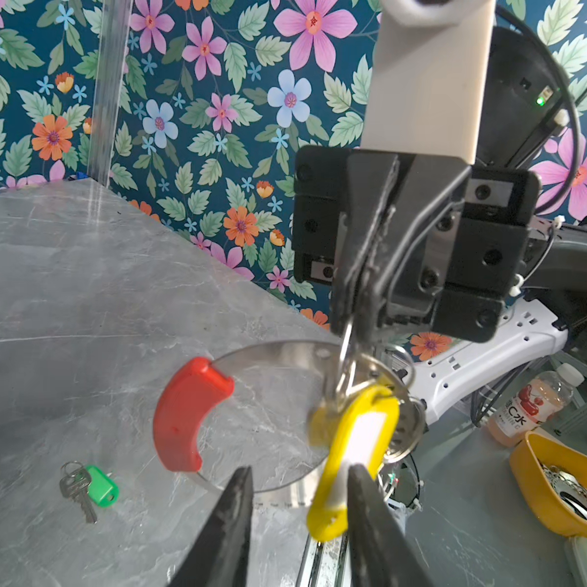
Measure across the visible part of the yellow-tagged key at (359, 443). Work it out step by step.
Actual size ≈ 4.5 cm
Endpoints: (318, 541), (383, 386)
Apparent size = √((383 − 318)² + (541 − 386)²) = 168 px
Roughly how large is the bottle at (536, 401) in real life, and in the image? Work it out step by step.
Actual size ≈ 19.7 cm
Endpoints: (493, 436), (577, 370)
Apparent size = √((577 − 493)² + (436 − 370)²) = 107 px
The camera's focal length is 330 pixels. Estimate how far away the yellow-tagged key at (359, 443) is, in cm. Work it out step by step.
Depth = focal length × actual size ÷ apparent size = 330 × 4.5 ÷ 168 = 8.8 cm
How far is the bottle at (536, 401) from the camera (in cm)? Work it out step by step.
Depth = focal length × actual size ÷ apparent size = 330 × 19.7 ÷ 107 = 60.8 cm
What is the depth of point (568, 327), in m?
0.377
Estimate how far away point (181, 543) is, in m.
0.337
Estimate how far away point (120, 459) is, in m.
0.366
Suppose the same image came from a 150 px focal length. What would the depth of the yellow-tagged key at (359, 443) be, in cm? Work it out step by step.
Depth = focal length × actual size ÷ apparent size = 150 × 4.5 ÷ 168 = 4.0 cm
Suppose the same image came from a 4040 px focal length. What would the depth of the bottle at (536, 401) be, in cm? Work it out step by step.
Depth = focal length × actual size ÷ apparent size = 4040 × 19.7 ÷ 107 = 743.8 cm
